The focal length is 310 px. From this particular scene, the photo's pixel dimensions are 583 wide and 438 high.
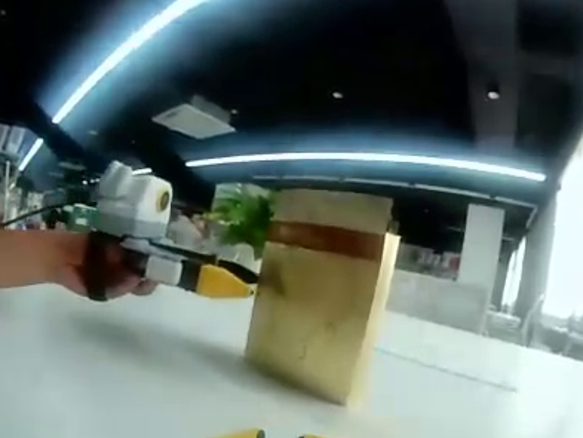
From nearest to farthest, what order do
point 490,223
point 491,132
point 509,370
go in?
point 509,370 → point 491,132 → point 490,223

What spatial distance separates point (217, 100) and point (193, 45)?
1.054m

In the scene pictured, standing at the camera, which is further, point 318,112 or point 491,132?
point 318,112

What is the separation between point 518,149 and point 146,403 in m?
4.299

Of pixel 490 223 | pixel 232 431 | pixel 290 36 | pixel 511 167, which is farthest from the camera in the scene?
pixel 490 223

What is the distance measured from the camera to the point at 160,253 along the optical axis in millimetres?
274

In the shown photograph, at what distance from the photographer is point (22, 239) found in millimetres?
234

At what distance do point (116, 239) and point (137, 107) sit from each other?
473.8 cm

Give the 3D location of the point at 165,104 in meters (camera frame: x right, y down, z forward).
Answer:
(-1.750, -1.695, 4.044)

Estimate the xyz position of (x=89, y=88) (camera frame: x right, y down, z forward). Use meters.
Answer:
(-2.635, -1.904, 3.350)

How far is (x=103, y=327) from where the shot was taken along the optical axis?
0.290m

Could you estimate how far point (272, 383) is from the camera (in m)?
0.256

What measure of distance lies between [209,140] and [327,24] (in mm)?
3054

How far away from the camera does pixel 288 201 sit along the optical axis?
0.963 ft

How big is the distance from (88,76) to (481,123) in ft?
15.700

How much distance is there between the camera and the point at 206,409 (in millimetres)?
182

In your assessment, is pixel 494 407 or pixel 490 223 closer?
pixel 494 407

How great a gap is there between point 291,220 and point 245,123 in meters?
4.384

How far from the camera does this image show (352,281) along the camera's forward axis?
246 mm

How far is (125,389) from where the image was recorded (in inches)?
6.93

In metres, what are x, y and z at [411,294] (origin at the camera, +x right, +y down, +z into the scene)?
(0.463, 0.277, 1.124)

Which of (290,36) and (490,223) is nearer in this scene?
(290,36)

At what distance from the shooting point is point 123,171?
287 mm
